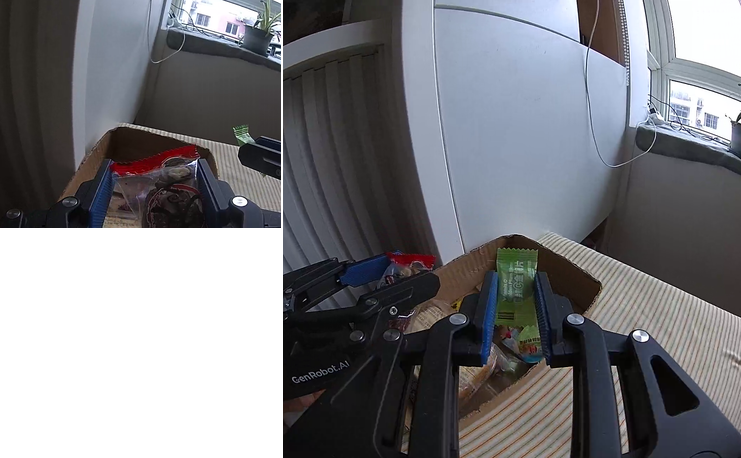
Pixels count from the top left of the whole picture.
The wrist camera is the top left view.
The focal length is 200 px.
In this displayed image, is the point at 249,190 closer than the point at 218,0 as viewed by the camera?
Yes

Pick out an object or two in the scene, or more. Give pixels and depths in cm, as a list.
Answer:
- potted plant (259,37): 69.7 cm

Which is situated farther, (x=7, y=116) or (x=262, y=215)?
(x=7, y=116)

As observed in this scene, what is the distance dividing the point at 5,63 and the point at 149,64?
0.609m

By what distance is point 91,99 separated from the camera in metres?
0.236

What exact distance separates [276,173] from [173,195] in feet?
0.222

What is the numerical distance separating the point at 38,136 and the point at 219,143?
36.1 centimetres

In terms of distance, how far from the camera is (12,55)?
0.163 m

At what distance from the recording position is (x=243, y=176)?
32.9 cm

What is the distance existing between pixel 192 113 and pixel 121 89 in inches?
19.82

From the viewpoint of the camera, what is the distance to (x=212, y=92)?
77.4 cm

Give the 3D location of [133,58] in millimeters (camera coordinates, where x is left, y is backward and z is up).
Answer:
(17, -433, 124)

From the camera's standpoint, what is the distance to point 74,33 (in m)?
0.141

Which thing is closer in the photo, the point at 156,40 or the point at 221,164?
the point at 221,164

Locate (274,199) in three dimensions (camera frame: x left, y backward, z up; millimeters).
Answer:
(-241, -279, -159)

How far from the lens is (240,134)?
15.2cm

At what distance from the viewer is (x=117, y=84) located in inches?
14.19

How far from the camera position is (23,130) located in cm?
20.6
